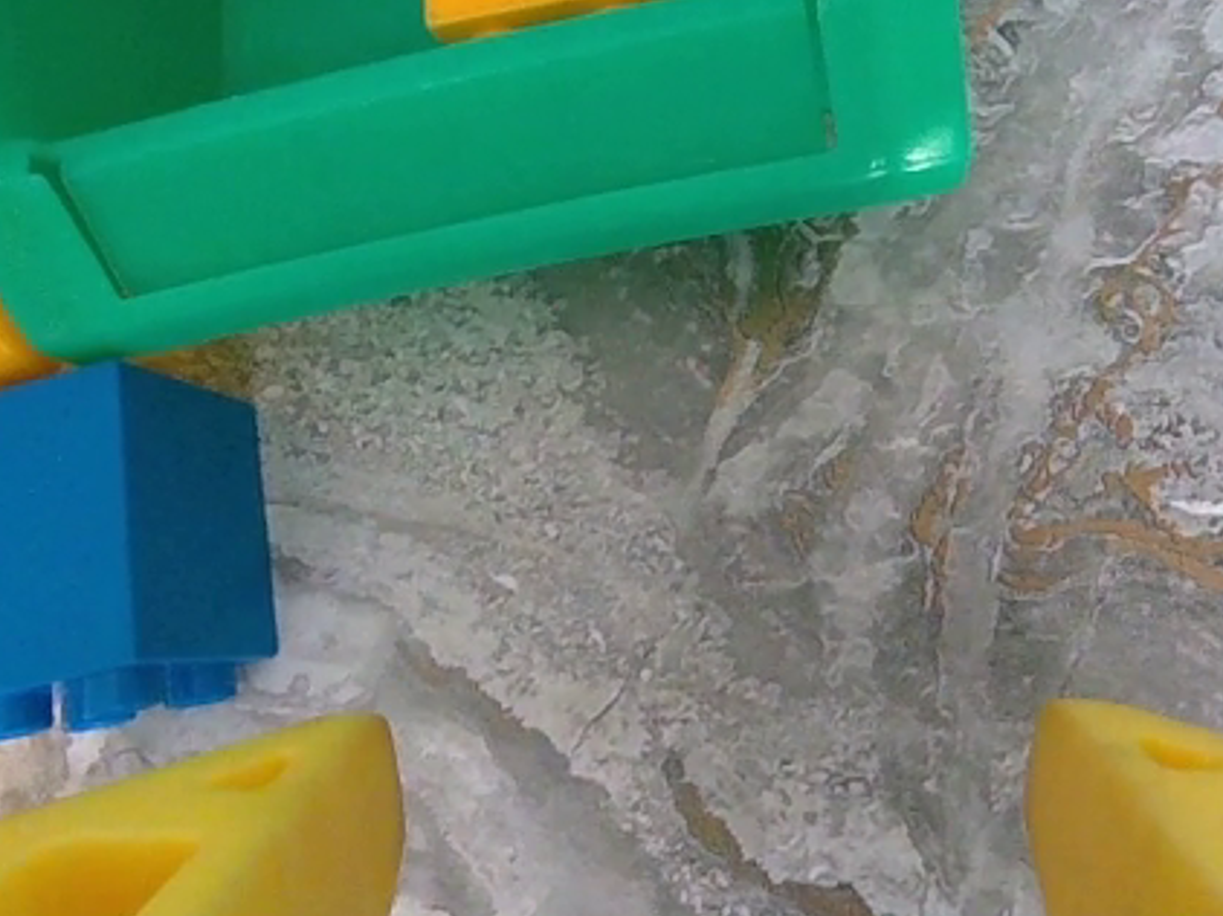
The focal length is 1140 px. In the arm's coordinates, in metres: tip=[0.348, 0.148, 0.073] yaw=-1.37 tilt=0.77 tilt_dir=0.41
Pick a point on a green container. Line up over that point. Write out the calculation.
Green container: at (499, 175)
Going straight down, the gripper lands at: (803, 738)
Gap right in the image: about -0.028 m
Gap up in the image: about 0.064 m
Image right, in the arm's axes = (cos(yaw), sin(yaw)) = (cos(-1.37), sin(-1.37)) = (0.199, -0.980)
Image up, in the arm's axes = (-sin(yaw), cos(yaw)) = (0.980, 0.199)
Move = gap right * image right + gap up * image up = -0.028 * (0.199, -0.980) + 0.064 * (0.980, 0.199) = (0.057, 0.040) m
Target = tip + move = (0.348, 0.148) + (0.057, 0.040) = (0.405, 0.188) m
Length of the move = sqrt(0.057^2 + 0.040^2) = 0.070 m
Lined up already (within 0.02 m)? 0.070 >= 0.02, so no
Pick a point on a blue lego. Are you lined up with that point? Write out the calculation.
Blue lego: at (88, 534)
Going straight down, the gripper lands at: (803, 738)
Gap right in the image: about -0.083 m
Gap up in the image: about 0.025 m
Image right, in the arm's axes = (cos(yaw), sin(yaw)) = (cos(-1.37), sin(-1.37)) = (0.199, -0.980)
Image up, in the arm's axes = (-sin(yaw), cos(yaw)) = (0.980, 0.199)
Move = gap right * image right + gap up * image up = -0.083 * (0.199, -0.980) + 0.025 * (0.980, 0.199) = (0.008, 0.086) m
Target = tip + move = (0.348, 0.148) + (0.008, 0.086) = (0.356, 0.234) m
Length of the move = sqrt(0.008^2 + 0.086^2) = 0.086 m
Lined up (within 0.02 m)? 0.086 >= 0.02, so no
